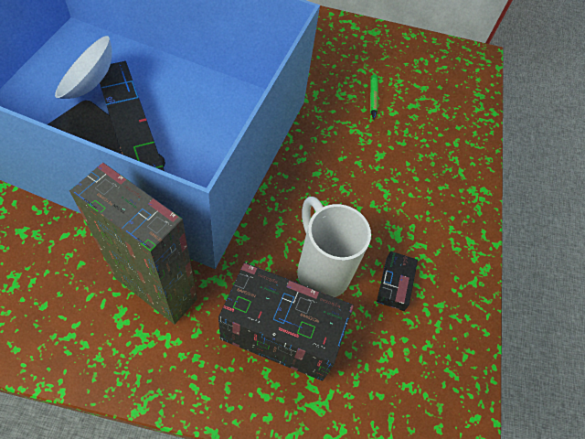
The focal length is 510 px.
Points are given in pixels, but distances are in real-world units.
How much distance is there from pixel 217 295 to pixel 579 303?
118.4 cm

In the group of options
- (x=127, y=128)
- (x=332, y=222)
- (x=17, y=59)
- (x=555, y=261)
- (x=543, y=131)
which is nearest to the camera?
(x=332, y=222)

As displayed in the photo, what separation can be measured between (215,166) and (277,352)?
275mm

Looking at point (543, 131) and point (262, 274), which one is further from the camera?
point (543, 131)

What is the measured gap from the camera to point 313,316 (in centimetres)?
51.3

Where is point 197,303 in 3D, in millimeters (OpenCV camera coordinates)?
(-110, 97, 590)

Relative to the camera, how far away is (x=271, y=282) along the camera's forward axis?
20.77 inches

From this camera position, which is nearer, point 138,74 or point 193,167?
point 193,167

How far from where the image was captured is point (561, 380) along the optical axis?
4.166 feet

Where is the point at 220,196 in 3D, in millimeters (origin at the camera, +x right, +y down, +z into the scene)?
(-72, -24, 511)

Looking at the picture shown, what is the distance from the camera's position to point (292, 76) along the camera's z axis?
0.616 meters

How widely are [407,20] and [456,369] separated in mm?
729

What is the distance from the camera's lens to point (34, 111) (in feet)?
2.302

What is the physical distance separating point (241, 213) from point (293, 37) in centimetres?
24.2

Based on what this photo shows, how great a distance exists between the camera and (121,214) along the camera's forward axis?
42.4cm

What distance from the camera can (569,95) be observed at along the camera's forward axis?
5.865 ft

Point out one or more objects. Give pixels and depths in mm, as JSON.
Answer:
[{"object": "box", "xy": [284, 321], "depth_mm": 508}, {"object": "marker", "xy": [374, 96], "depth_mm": 766}, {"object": "mug", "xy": [335, 240], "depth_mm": 609}]

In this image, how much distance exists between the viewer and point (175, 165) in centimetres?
68.0
